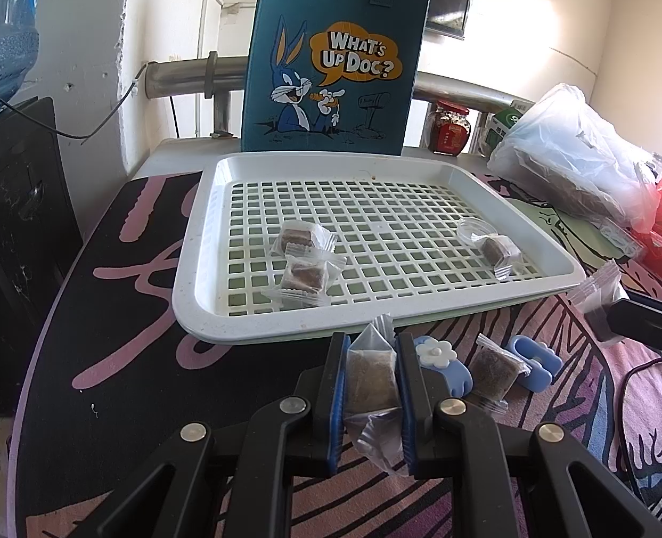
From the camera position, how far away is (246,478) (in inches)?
2.25

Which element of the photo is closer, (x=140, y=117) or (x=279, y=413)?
(x=279, y=413)

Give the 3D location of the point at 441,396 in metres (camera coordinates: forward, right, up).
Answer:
(0.086, 0.031, -0.037)

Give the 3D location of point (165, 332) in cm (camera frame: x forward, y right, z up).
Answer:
(18.6, -10.5, -4.0)

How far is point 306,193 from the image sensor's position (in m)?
0.33

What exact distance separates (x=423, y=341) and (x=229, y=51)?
5.160 ft

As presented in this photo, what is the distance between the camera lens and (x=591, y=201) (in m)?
0.39

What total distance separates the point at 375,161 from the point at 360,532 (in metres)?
0.36

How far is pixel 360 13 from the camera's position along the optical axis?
372 mm

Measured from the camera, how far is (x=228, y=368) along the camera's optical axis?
174 millimetres

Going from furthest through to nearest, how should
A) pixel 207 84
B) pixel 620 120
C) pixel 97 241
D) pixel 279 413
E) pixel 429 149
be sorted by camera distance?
pixel 620 120
pixel 429 149
pixel 207 84
pixel 97 241
pixel 279 413

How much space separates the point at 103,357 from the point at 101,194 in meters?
0.34

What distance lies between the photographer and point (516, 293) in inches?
7.54

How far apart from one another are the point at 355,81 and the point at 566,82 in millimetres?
2257

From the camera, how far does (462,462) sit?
0.06m

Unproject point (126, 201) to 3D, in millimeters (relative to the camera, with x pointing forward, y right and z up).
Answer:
(306, -229, 72)

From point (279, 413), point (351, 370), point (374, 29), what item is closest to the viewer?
point (279, 413)

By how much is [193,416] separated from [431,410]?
125mm

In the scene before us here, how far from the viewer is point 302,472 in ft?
0.23

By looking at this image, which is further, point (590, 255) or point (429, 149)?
point (429, 149)

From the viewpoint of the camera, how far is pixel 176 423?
0.463ft

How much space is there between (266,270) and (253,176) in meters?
0.16

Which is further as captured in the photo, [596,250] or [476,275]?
[596,250]
